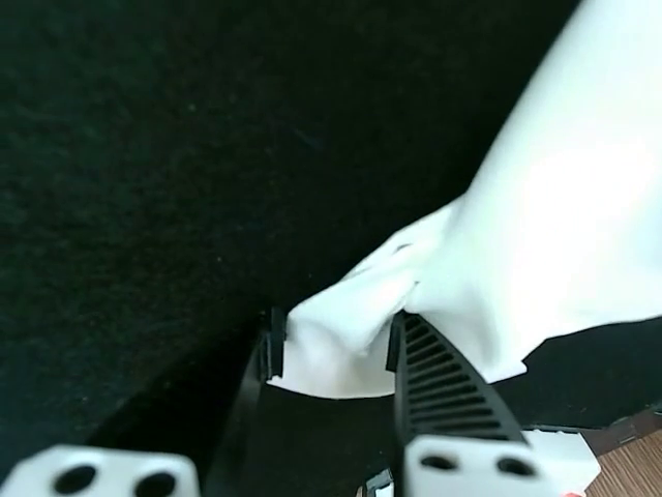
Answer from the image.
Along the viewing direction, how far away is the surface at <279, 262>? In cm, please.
Roughly 12.8 centimetres.
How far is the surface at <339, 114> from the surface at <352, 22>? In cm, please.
They're about 1.9 centimetres apart.
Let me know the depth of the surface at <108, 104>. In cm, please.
I'd say 9.3 centimetres.
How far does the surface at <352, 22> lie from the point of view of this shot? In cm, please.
It's about 9.1 centimetres away.
